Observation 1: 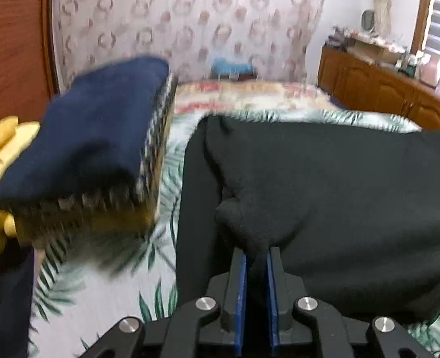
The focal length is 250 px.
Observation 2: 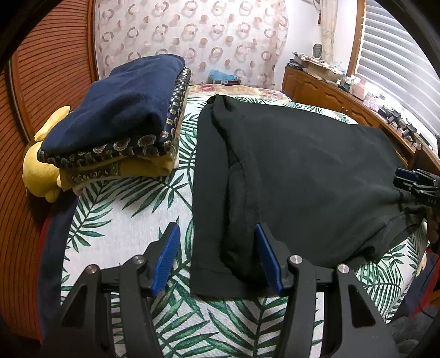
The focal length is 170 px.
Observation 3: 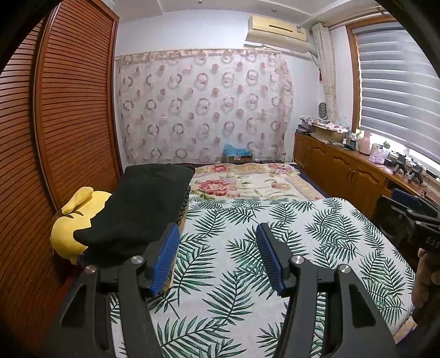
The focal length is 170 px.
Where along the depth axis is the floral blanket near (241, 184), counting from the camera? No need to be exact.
122 cm

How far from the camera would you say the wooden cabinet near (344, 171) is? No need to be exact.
132 cm

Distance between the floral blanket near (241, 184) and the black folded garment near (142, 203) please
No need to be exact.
99 cm

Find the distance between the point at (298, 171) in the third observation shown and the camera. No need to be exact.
143 cm

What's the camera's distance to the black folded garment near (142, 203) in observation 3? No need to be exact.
27 cm

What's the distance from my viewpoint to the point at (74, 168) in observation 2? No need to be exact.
14 cm

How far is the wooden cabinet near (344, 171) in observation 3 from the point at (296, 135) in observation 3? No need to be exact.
102 cm

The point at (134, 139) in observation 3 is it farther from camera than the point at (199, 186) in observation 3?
yes

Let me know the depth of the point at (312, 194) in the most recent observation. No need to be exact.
106 cm

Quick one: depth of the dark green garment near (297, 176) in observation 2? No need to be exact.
18 cm

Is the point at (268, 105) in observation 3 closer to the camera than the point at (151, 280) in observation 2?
no

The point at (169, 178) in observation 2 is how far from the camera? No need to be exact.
17 cm

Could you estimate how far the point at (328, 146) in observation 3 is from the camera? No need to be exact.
152 cm

